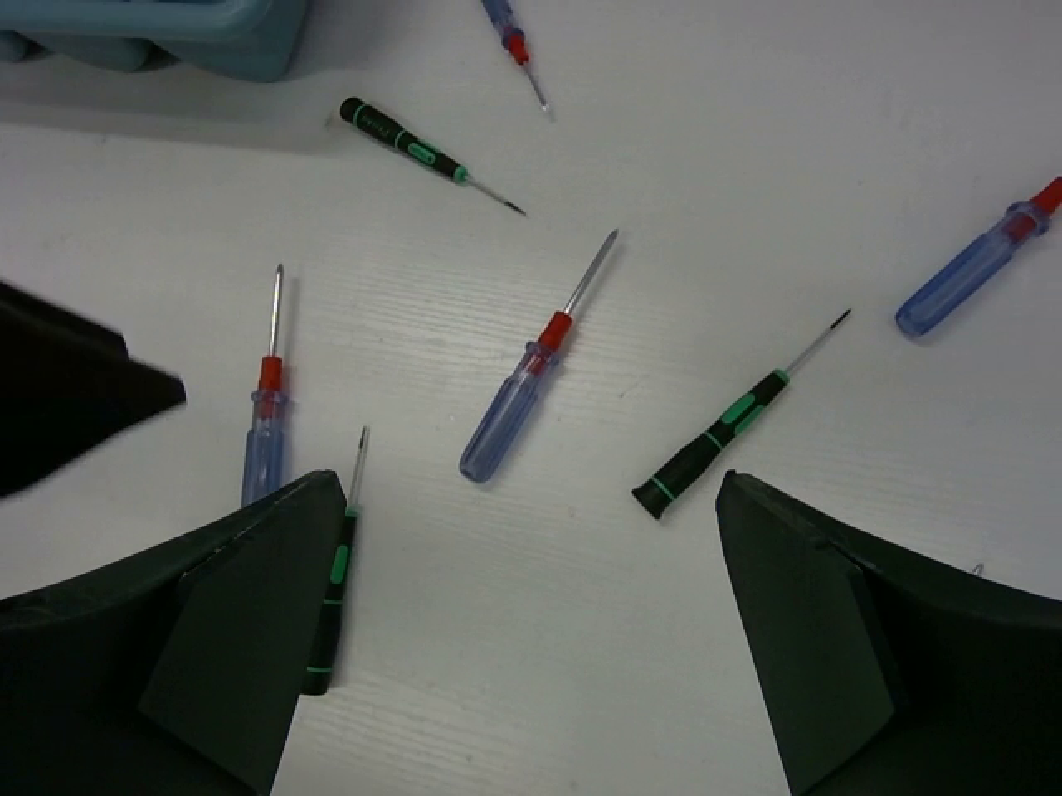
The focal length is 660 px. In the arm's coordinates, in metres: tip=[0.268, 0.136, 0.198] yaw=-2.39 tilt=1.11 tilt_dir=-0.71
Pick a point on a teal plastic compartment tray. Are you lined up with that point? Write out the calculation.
Teal plastic compartment tray: at (241, 40)
Spot straight below the gripper: (616, 524)
Offset right in the image ≈ -0.204 m
Offset up in the image ≈ 0.284 m
Image right, in the arm's axes = (cos(yaw), sin(yaw)) = (cos(-2.39), sin(-2.39)) = (-0.731, -0.683)
Image up, in the arm's axes = (-sin(yaw), cos(yaw)) = (0.683, -0.731)
Move = offset right × image right + offset up × image up = -0.204 × (-0.731, -0.683) + 0.284 × (0.683, -0.731) = (0.343, -0.068) m
Goal = tip + move = (0.268, 0.136) + (0.343, -0.068) = (0.611, 0.068) m
Length of the move = √(0.343² + (-0.068)²) = 0.350 m
Lined up (within 0.02 m)? 0.350 ≥ 0.02, so no
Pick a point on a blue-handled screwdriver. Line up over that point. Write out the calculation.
Blue-handled screwdriver: at (263, 455)
Spot straight below the gripper: (616, 524)
Offset right in the image ≈ -0.200 m
Offset up in the image ≈ 0.042 m
Image right, in the arm's axes = (cos(yaw), sin(yaw)) = (cos(-2.39), sin(-2.39)) = (-0.731, -0.683)
Image up, in the arm's axes = (-sin(yaw), cos(yaw)) = (0.683, -0.731)
Move = offset right × image right + offset up × image up = -0.200 × (-0.731, -0.683) + 0.042 × (0.683, -0.731) = (0.175, 0.106) m
Goal = tip + move = (0.268, 0.136) + (0.175, 0.106) = (0.443, 0.242) m
Length of the move = √(0.175² + 0.106²) = 0.205 m
Lined up before moving (within 0.02 m)? 0.205 ≥ 0.02, so no
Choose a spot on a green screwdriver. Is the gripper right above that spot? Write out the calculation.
Green screwdriver: at (374, 123)
Spot straight below the gripper: (616, 524)
Offset right in the image ≈ -0.140 m
Offset up in the image ≈ 0.250 m
Image right, in the arm's axes = (cos(yaw), sin(yaw)) = (cos(-2.39), sin(-2.39)) = (-0.731, -0.683)
Image up, in the arm's axes = (-sin(yaw), cos(yaw)) = (0.683, -0.731)
Move = offset right × image right + offset up × image up = -0.140 × (-0.731, -0.683) + 0.250 × (0.683, -0.731) = (0.273, -0.087) m
Goal = tip + move = (0.268, 0.136) + (0.273, -0.087) = (0.541, 0.049) m
Length of the move = √(0.273² + (-0.087)²) = 0.287 m
Lined up (within 0.02 m)? 0.287 ≥ 0.02, so no
